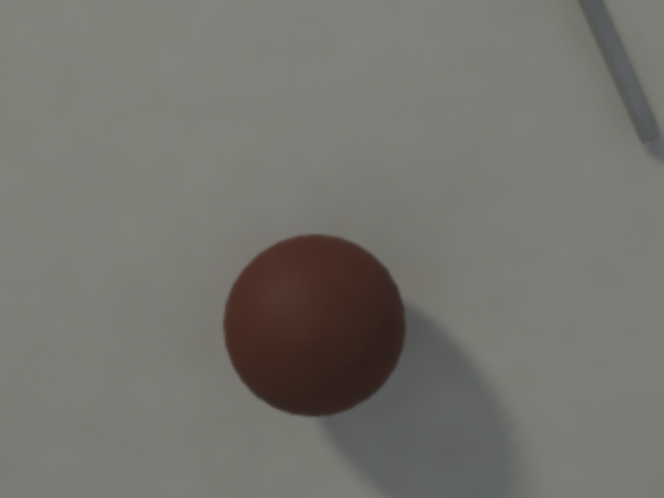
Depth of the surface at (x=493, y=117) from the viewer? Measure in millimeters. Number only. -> 203
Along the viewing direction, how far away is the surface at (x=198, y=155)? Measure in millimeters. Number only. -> 207
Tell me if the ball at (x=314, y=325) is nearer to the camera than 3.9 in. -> Nope.
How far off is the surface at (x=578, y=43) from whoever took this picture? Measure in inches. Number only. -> 7.9
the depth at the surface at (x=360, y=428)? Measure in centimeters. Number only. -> 21.2
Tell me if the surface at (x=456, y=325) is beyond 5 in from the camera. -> Yep.
